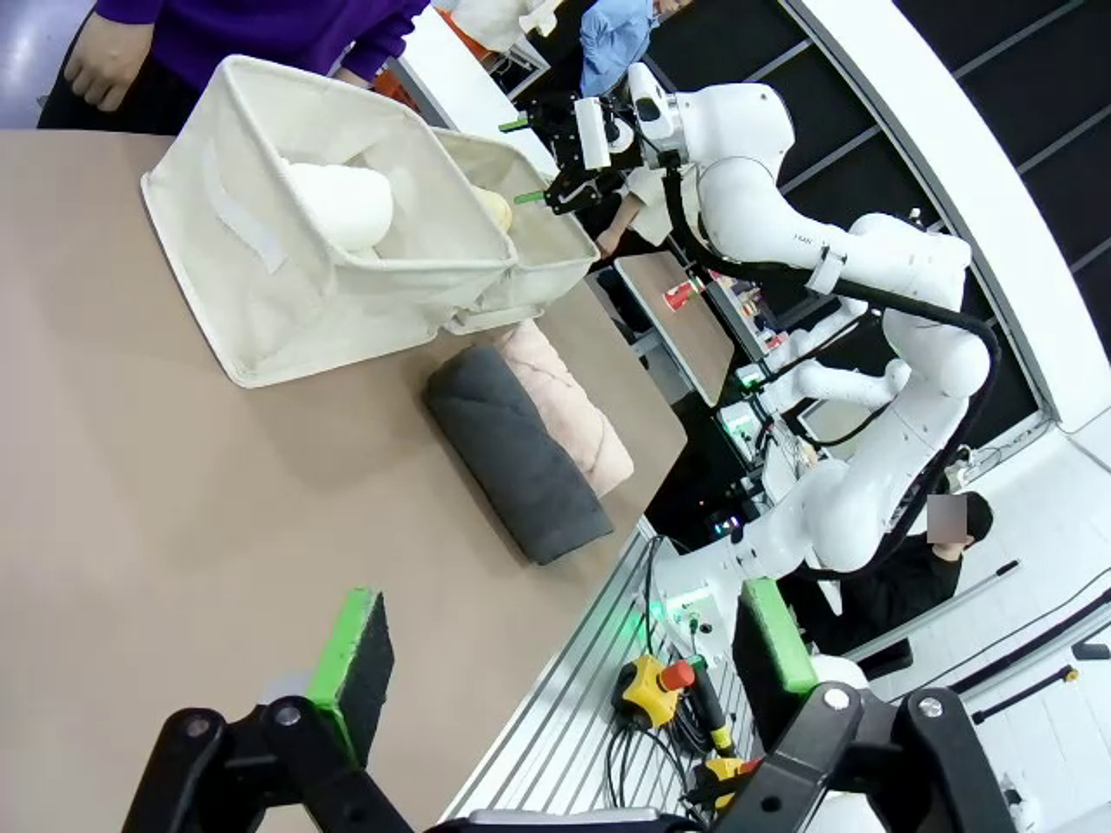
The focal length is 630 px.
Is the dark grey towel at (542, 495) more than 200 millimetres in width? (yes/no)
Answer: No
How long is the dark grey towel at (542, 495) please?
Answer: Maybe 204 millimetres.
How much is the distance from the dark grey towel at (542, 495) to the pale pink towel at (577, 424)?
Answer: The distance is about 157 millimetres.
